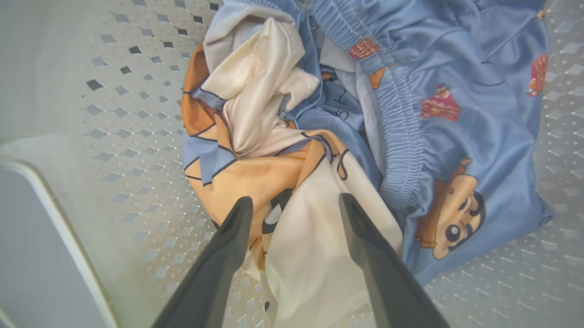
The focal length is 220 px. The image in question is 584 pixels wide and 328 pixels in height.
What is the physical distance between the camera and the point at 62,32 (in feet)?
0.264

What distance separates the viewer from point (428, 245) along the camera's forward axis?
0.115 metres

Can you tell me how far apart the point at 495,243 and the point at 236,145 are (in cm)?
14.2

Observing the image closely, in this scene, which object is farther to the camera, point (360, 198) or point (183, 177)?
point (183, 177)

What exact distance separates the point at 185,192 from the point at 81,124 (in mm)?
64

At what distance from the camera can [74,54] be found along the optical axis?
0.088 meters

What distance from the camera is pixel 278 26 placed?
0.331 feet

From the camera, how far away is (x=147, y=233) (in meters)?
0.123

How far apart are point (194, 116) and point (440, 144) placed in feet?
0.402

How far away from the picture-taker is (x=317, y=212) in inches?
4.08

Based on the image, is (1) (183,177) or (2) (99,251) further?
(1) (183,177)

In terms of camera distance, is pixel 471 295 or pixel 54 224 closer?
pixel 54 224

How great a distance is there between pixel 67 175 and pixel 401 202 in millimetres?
162

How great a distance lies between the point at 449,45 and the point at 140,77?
146 mm

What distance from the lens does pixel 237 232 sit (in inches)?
3.25

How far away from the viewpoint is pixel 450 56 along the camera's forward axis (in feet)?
0.308

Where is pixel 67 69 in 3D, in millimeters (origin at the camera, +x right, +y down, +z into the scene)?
(-95, -45, 90)

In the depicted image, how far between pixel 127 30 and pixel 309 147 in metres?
0.097

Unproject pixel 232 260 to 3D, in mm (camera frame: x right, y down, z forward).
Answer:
(-21, 30, 79)

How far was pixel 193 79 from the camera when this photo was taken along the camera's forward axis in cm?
11.3

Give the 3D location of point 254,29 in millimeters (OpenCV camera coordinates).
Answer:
(-17, -69, 104)
